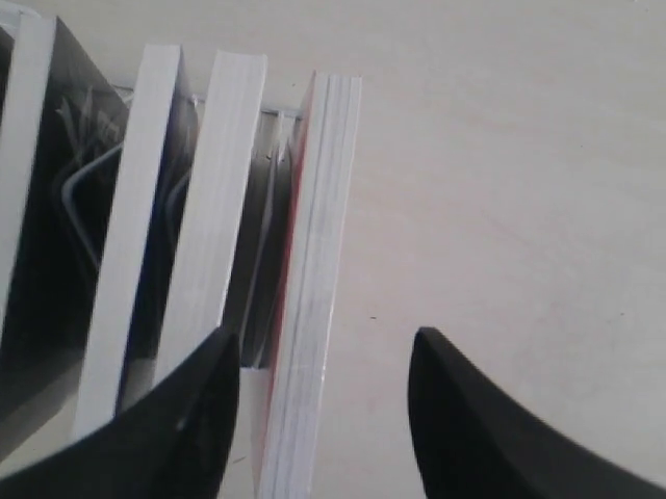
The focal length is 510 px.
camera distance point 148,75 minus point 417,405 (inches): 2.3
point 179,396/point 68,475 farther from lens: point 179,396
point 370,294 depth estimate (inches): 15.1
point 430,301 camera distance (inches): 15.3
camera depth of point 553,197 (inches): 16.0
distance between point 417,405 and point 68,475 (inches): 2.8
